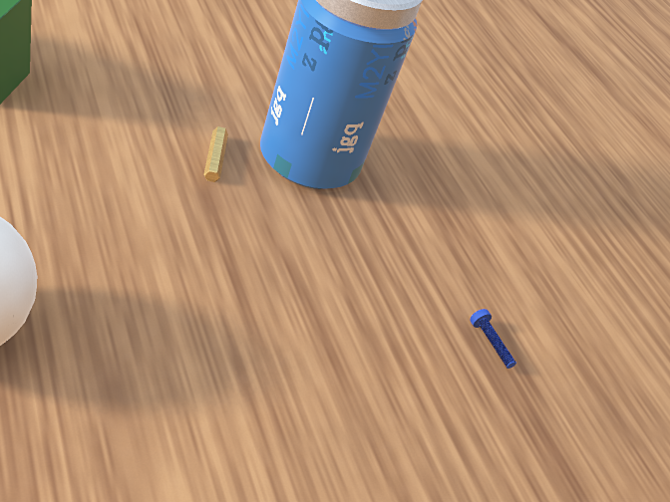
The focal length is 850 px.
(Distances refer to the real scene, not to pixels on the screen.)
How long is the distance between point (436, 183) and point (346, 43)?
0.144 metres

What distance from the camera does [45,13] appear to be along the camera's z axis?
571 millimetres

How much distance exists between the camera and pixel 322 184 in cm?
51.0

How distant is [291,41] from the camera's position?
46.8 cm

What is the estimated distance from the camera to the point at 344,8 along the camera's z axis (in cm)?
43.3

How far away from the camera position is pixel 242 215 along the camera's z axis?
486mm

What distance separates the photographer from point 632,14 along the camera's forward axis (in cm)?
82.6

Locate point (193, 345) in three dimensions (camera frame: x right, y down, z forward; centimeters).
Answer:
(-6.9, 4.6, 41.3)

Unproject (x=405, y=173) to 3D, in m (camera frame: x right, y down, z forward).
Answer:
(0.045, -0.050, 0.555)

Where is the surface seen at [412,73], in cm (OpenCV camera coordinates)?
(5.8, -13.4, 64.4)

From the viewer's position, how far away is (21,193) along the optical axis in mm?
450

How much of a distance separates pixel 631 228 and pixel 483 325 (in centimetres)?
17.2

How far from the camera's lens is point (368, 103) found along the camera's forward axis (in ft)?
1.553

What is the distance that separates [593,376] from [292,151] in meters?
0.210

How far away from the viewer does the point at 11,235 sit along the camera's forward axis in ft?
1.158
